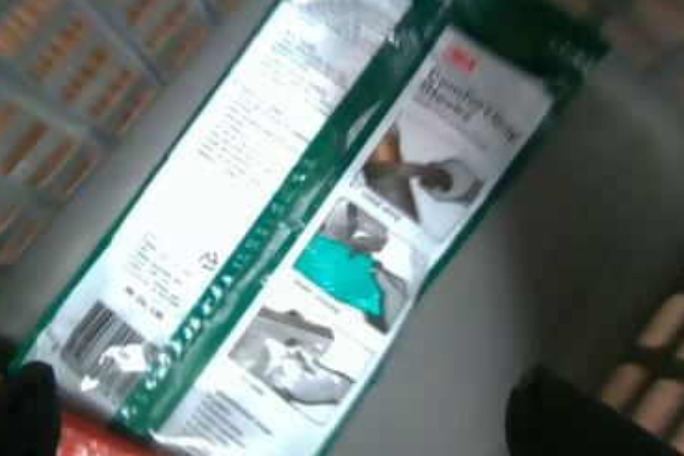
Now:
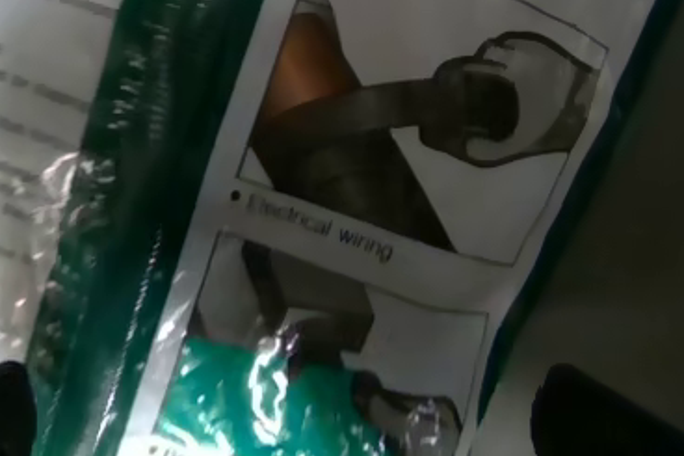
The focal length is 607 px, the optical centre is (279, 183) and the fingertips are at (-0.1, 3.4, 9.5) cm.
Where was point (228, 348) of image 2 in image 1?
[331, 240]
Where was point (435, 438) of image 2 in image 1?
[397, 296]
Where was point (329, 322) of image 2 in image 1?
[371, 239]
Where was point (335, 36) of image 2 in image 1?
[398, 143]
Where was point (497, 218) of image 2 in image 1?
[438, 221]
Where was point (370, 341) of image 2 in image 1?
[384, 250]
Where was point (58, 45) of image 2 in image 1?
[304, 119]
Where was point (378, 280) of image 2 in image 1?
[392, 228]
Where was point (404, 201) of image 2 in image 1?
[408, 203]
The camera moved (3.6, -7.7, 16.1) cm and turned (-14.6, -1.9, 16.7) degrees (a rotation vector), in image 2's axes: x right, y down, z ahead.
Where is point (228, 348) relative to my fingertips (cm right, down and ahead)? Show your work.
In image 1: (331, 240)
Lens distortion: small
Without the rotation = (331, 240) rotated by (14.6, 1.9, -16.7) degrees = (344, 66)
Parallax in y = 66 - 348 = -282 px
Pixels from centre = 66 - 183 = -117 px
Depth = (focal length * move down - pixels from centre * move ahead) / parallax = (607 * (-7.7) - (-117) * 16.1) / (-282) = (-4673.9 - (-1883.7)) / (-282) = -2790.2 / (-282) = 9.9 cm
Right of the camera = (x - centre x) * depth / focal length = (228 - 279) * 9.9 / 607 = -0.8 cm
Down from the camera = (y - centre y) * depth / focal length = (348 - 183) * 9.9 / 607 = 2.7 cm
Offset = (right, down, depth) - fingertips = (-0.8, 2.7, 9.9) - (-0.1, 3.4, 9.5) = (-0.7, -0.7, 0.4) cm
Between the fingers? maybe
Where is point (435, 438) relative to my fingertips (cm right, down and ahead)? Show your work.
In image 1: (397, 296)
Lens distortion: small
Without the rotation = (397, 296) rotated by (14.6, 1.9, -16.7) degrees = (422, 101)
Parallax in y = 101 - 438 = -337 px
Pixels from centre = 101 - 183 = -82 px
Depth = (focal length * move down - pixels from centre * move ahead) / parallax = (607 * (-7.7) - (-82) * 16.1) / (-337) = (-4673.9 - (-1320.2)) / (-337) = -3353.7 / (-337) = 10.0 cm
Right of the camera = (x - centre x) * depth / focal length = (435 - 279) * 10.0 / 607 = 2.6 cm
Down from the camera = (y - centre y) * depth / focal length = (438 - 183) * 10.0 / 607 = 4.2 cm
Offset = (right, down, depth) - fingertips = (2.6, 4.2, 10.0) - (-0.1, 3.4, 9.5) = (2.7, 0.8, 0.5) cm
Between the fingers? maybe
